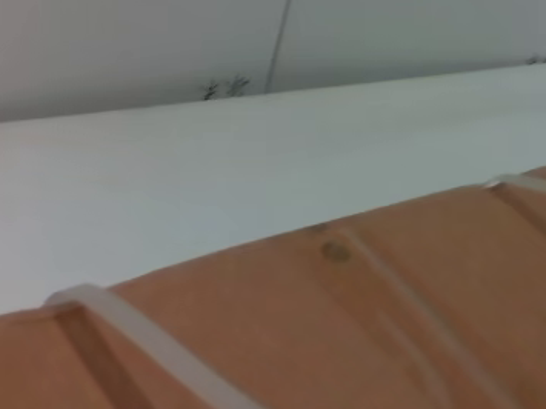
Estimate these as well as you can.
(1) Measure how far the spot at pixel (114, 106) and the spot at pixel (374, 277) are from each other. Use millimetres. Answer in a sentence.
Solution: The spot at pixel (374, 277) lies at a distance from the spot at pixel (114, 106) of about 286 mm.
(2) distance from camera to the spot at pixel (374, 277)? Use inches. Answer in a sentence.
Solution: The depth of the spot at pixel (374, 277) is 22.5 in.
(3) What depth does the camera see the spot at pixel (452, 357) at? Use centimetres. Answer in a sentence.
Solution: In camera coordinates, the spot at pixel (452, 357) has a depth of 51.9 cm.
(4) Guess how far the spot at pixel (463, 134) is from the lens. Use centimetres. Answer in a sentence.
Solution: The estimated depth of the spot at pixel (463, 134) from the camera is 81.5 cm.
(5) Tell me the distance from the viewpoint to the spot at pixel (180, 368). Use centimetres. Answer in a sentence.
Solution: In camera coordinates, the spot at pixel (180, 368) has a depth of 46.8 cm.
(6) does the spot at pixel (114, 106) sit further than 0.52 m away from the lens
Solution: yes
